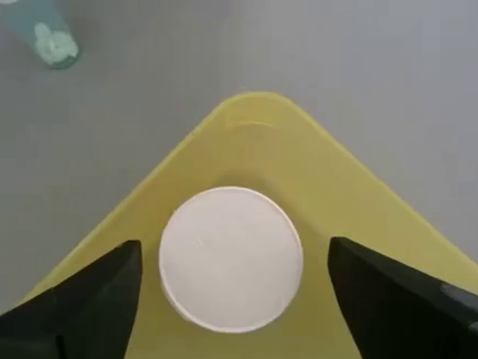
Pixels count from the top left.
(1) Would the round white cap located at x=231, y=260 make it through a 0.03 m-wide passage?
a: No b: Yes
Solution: a
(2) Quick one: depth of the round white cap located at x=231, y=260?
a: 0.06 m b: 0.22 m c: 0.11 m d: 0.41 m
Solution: c
